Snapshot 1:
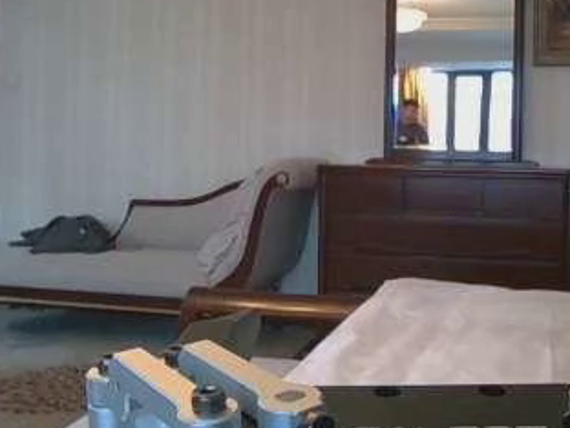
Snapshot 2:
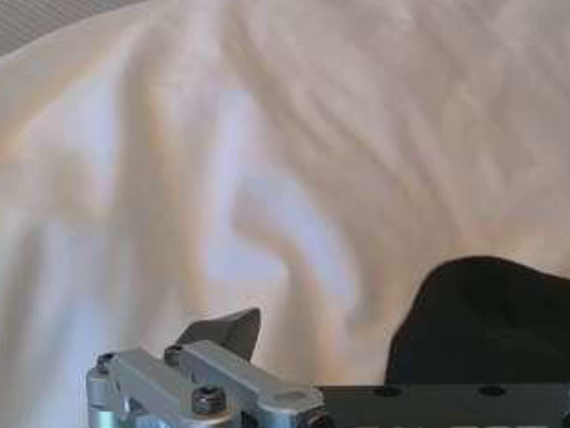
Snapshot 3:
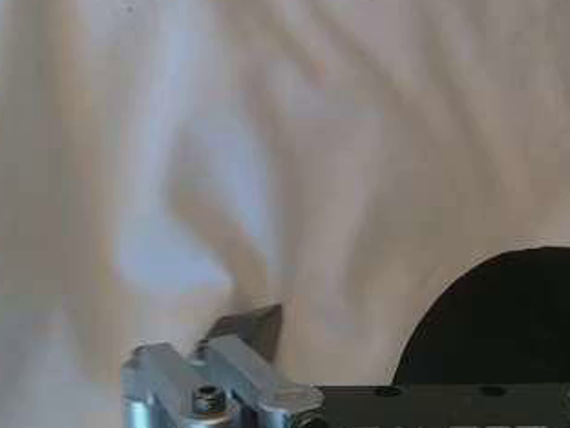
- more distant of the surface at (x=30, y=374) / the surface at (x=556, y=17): surface at (x=556, y=17)
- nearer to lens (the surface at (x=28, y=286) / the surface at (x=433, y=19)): surface at (x=28, y=286)
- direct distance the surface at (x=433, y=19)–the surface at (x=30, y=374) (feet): 0.7
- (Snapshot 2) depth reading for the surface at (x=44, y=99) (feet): 1.1
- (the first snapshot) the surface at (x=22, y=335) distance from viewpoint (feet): 11.4
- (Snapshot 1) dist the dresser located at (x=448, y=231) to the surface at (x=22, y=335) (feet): 6.5
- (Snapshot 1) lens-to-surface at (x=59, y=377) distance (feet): 9.6
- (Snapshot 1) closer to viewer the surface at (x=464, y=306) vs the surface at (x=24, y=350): surface at (x=464, y=306)
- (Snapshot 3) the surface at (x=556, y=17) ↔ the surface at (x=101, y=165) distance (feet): 0.8
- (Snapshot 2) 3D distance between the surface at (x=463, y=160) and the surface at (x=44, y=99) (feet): 0.7
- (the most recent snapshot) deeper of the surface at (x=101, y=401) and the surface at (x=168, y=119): surface at (x=168, y=119)
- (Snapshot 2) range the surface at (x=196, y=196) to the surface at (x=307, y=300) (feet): 0.2
